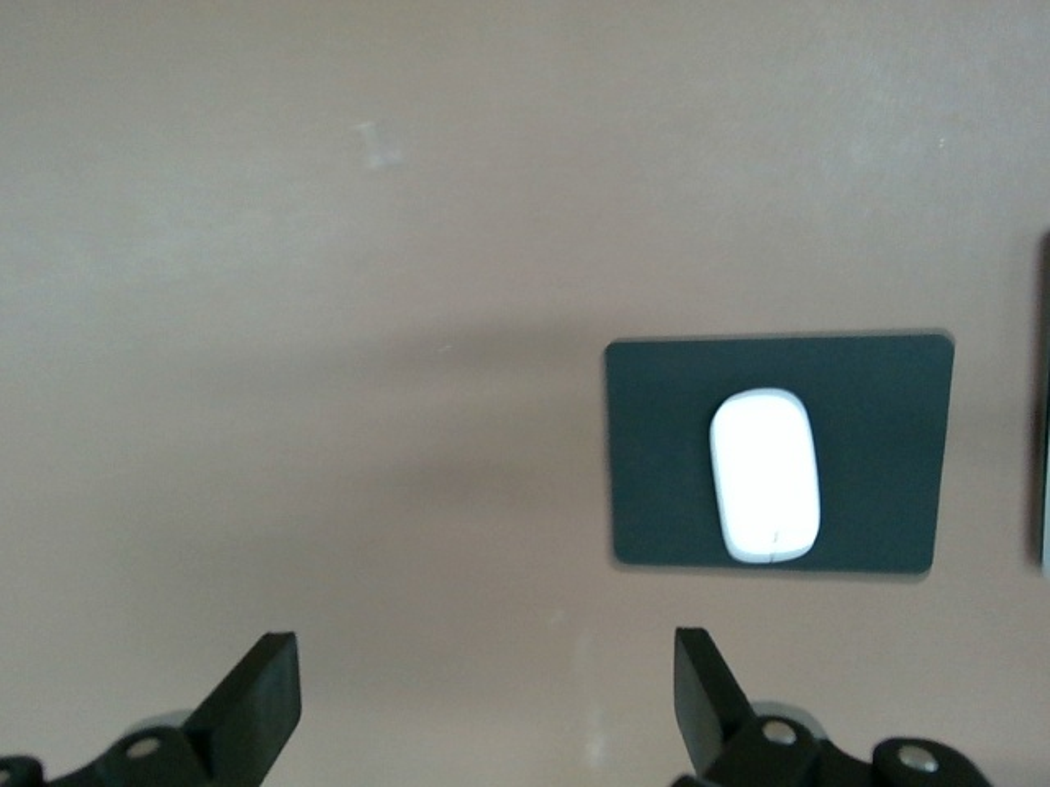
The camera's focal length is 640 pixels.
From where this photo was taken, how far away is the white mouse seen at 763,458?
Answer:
Approximately 38.9 cm.
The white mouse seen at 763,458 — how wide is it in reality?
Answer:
About 5.9 cm, judging by the image.
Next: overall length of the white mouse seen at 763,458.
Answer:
Approximately 11.4 cm.
